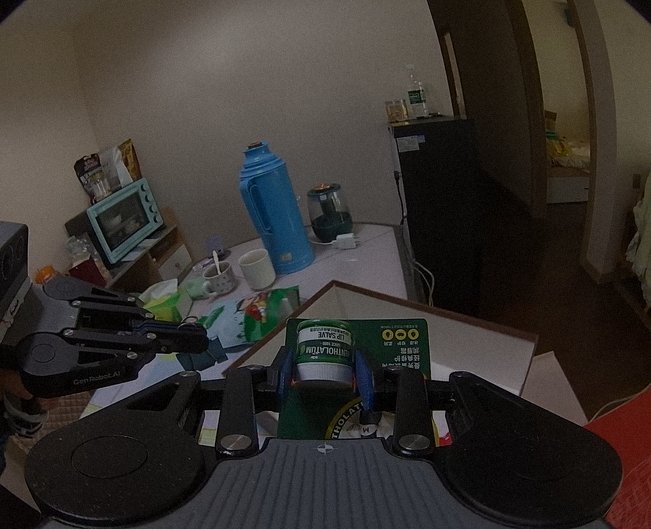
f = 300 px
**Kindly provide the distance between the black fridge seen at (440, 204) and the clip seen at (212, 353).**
0.996 metres

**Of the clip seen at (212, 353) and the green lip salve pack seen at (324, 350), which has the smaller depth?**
the green lip salve pack

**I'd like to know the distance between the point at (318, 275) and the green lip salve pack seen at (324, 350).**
0.661 metres

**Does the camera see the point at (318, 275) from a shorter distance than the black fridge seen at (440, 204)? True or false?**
true

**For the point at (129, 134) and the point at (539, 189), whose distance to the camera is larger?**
the point at (539, 189)

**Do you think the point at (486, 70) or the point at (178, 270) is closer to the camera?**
the point at (178, 270)

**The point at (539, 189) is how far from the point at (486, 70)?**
1.310 metres

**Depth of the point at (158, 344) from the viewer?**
0.190 metres

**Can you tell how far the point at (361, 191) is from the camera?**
1.341 metres

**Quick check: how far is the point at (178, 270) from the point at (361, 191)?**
1.045 metres

